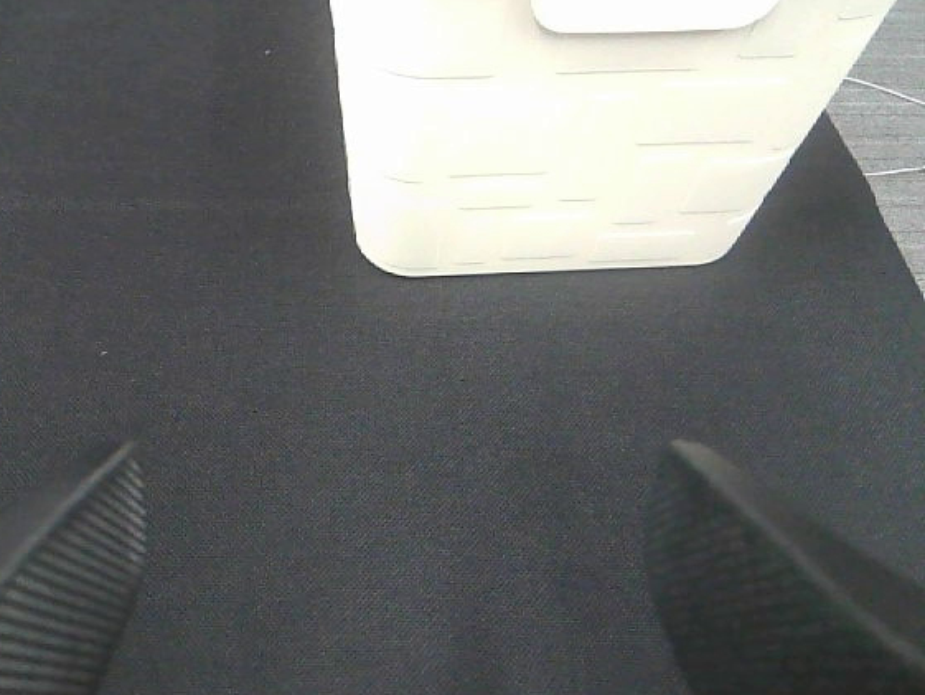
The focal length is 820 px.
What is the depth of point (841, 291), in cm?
43.7
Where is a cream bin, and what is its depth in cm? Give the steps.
Position in the image: (579, 103)
Endpoints: (340, 98), (830, 98)
Apparent size = 830 - 340 = 490 px
Real size ~ 20.2 cm
Depth = focal length * real size / apparent size = 820 * 20.2 / 490 = 33.8 cm
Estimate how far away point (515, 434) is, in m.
0.38
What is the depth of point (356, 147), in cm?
36.7
